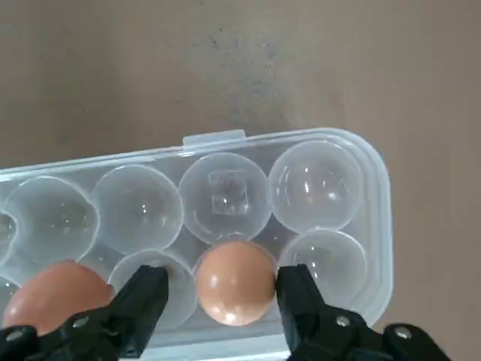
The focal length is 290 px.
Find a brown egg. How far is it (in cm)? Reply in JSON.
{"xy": [236, 278], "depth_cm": 12.8}
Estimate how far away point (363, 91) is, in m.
0.171
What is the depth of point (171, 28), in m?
0.167
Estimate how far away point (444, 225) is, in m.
0.181
